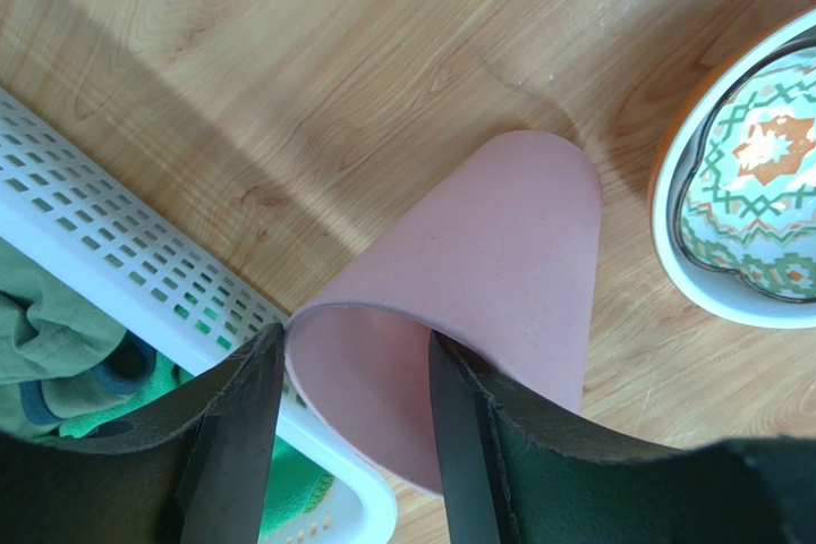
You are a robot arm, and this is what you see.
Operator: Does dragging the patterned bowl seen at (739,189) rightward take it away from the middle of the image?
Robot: Yes.
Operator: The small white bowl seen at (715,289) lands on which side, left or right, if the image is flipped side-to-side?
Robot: Left.
